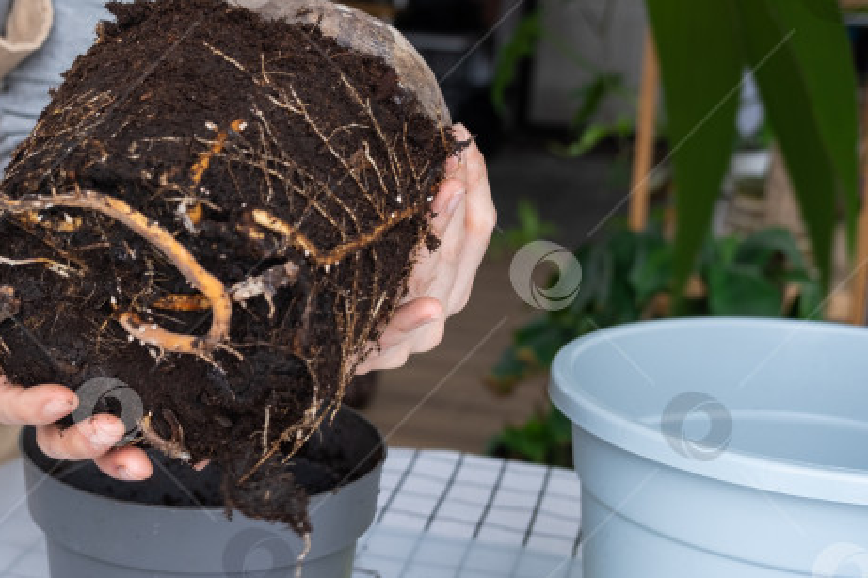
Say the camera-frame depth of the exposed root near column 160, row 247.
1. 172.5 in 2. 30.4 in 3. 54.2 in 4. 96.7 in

2

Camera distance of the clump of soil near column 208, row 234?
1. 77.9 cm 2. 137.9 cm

1

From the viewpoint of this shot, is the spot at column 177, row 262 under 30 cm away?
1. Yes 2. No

2

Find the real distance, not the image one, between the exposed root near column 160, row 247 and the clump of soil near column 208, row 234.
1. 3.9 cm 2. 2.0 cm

2

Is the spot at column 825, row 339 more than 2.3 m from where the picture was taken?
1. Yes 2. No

2

